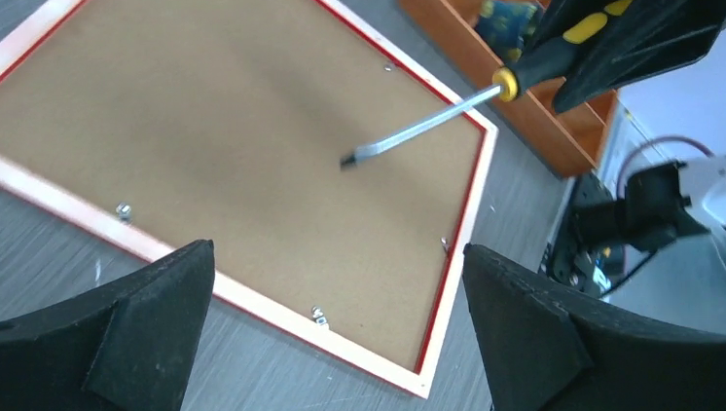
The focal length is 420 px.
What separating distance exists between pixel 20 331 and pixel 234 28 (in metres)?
0.39

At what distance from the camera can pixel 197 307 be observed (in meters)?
0.13

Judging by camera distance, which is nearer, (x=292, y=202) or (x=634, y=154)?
(x=292, y=202)

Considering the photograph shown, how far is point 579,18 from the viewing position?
239 millimetres

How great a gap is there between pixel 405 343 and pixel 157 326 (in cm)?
33.1

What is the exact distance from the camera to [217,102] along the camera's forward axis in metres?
0.37

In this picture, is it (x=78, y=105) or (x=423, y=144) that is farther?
(x=423, y=144)

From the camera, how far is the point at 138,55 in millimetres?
342

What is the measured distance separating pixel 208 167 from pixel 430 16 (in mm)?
346

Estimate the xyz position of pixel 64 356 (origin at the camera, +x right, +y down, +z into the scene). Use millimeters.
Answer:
(-50, 25, 67)

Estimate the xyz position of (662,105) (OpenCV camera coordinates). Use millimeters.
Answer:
(508, -170, 729)

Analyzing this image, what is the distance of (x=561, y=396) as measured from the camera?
3.32 inches

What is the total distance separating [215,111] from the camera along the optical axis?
1.193 feet

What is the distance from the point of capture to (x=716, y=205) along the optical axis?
436 millimetres

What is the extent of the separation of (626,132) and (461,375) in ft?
1.81

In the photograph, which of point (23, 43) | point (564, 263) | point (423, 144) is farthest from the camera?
point (564, 263)

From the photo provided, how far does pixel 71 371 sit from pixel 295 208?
31.1 centimetres

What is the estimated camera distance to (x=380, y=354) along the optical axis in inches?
15.25

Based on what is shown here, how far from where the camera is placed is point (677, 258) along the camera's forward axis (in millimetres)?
710

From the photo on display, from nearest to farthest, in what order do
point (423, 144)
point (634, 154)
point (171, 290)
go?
point (171, 290) < point (423, 144) < point (634, 154)

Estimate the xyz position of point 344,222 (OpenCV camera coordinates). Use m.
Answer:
(-0.018, 0.016, 0.402)

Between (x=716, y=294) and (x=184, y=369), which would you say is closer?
(x=184, y=369)

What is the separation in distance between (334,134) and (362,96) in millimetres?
64
